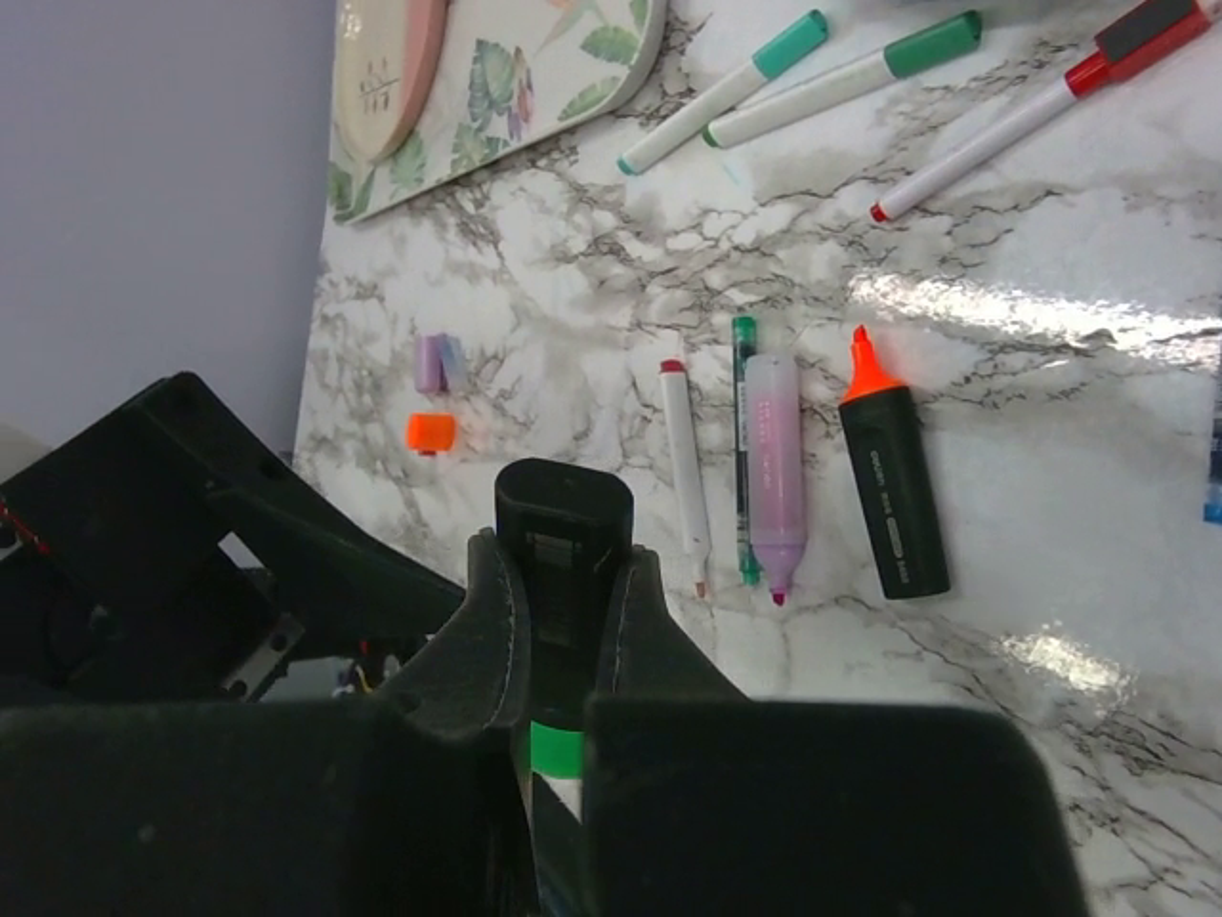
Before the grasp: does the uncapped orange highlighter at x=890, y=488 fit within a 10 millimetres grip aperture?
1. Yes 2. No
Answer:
2
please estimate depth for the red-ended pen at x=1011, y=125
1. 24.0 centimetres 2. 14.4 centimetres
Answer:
1
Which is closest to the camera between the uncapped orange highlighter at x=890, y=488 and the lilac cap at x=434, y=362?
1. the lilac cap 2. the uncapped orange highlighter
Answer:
2
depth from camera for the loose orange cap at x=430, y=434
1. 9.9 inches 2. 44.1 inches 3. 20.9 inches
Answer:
3
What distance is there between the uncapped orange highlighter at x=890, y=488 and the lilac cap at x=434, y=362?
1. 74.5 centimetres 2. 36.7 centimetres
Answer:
2
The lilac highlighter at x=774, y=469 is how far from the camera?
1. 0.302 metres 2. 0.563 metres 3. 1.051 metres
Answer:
1
